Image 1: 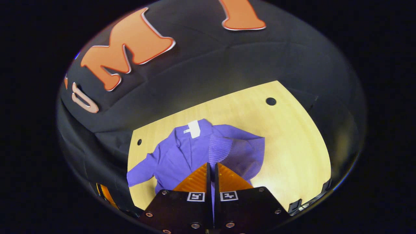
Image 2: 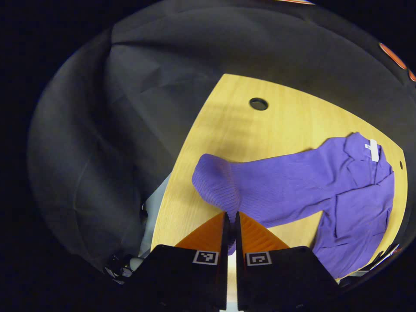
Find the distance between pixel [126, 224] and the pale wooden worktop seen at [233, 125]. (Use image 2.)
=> My estimate is 815mm.
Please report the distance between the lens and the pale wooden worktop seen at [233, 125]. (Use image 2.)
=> 330mm.
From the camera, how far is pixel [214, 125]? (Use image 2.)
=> I'd estimate 332mm.
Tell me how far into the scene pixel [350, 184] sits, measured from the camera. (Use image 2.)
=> It's roughly 209mm from the lens.
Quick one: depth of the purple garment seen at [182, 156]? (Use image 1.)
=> 409mm from the camera.
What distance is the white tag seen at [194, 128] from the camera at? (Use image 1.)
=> Roughly 489mm.
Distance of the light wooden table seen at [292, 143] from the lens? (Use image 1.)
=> 298mm, roughly.
